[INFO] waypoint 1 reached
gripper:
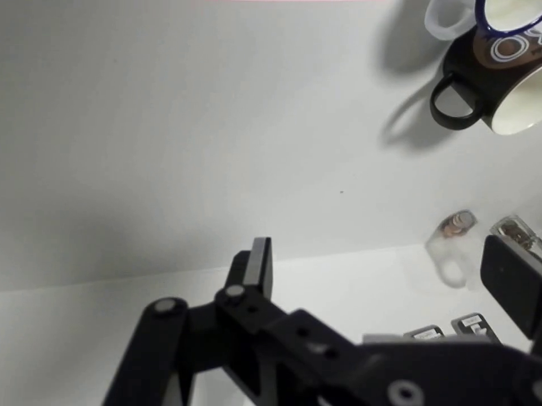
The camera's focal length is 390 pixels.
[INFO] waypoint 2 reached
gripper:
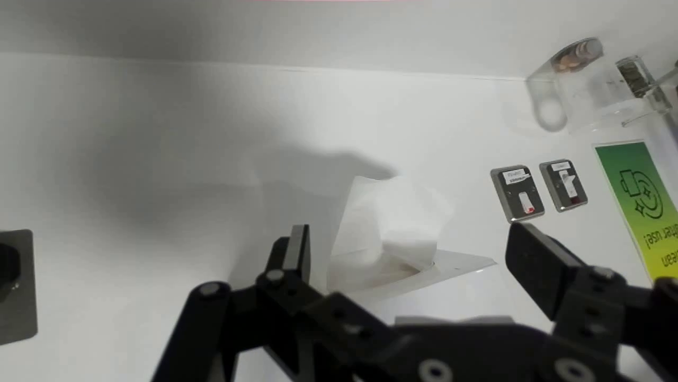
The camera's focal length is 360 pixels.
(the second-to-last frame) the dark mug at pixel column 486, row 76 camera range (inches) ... 14
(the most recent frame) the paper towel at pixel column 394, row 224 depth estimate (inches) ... 14
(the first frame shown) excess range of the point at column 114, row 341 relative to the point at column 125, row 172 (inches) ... 4
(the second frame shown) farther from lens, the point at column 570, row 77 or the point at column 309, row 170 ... point at column 570, row 77
